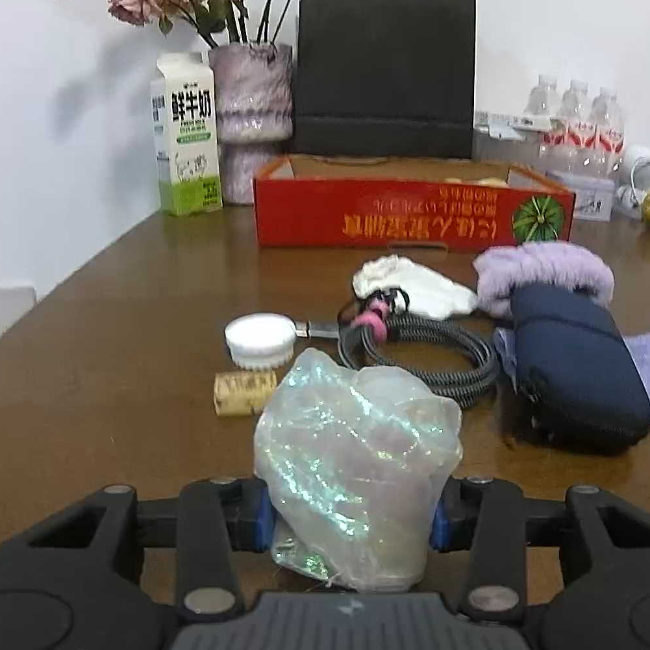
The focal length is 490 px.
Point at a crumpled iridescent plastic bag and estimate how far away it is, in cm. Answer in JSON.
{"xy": [356, 466], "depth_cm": 11.1}
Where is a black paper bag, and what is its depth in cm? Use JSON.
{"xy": [384, 75], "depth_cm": 60.2}
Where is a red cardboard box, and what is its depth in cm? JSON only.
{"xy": [413, 212], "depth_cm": 45.5}
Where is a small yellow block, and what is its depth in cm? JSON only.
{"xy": [241, 393], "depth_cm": 22.7}
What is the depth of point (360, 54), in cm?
58.9
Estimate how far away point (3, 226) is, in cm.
76.4
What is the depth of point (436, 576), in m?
0.151
